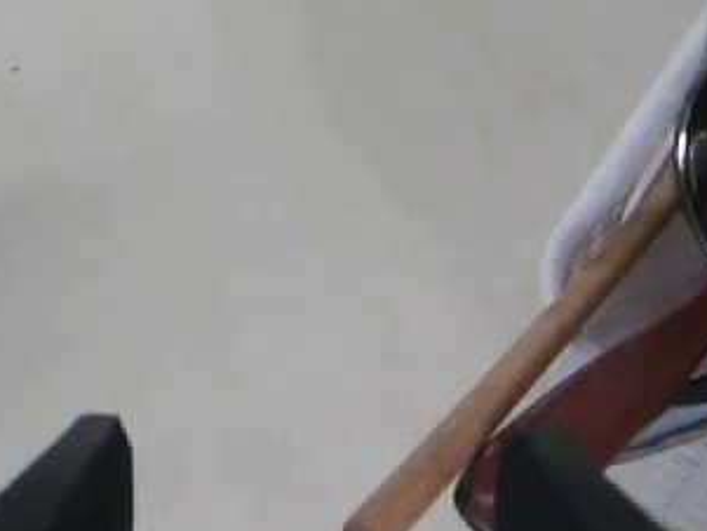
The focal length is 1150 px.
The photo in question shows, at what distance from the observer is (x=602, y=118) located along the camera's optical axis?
353 mm

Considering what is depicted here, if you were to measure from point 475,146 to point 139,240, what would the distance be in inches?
4.14

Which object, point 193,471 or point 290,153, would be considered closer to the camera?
point 193,471

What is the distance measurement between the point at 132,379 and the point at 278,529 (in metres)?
0.059

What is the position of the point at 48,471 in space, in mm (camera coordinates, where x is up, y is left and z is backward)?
(-18, 27, -100)

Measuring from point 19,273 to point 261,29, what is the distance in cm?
11.1

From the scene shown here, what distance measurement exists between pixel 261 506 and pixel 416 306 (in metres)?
0.070

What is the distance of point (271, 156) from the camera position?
0.353 m

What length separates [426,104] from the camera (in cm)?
35.9

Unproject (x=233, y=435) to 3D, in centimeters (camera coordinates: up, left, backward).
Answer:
(-4.6, 3.3, -31.7)

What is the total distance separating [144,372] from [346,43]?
4.90 inches

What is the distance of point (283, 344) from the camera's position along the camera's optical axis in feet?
1.075

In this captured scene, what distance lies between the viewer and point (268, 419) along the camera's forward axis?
1.044 feet

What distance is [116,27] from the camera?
1.238ft

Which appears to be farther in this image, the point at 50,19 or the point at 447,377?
the point at 50,19

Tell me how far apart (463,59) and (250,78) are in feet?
0.223

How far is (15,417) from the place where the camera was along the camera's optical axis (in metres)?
0.322

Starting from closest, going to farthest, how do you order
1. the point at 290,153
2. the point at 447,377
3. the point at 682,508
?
1. the point at 682,508
2. the point at 447,377
3. the point at 290,153

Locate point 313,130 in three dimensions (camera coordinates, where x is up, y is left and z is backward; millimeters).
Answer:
(42, 12, -356)

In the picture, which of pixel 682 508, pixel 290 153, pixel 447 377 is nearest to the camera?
pixel 682 508

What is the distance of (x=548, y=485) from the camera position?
103mm

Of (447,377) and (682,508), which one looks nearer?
(682,508)

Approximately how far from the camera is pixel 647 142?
10.44 inches
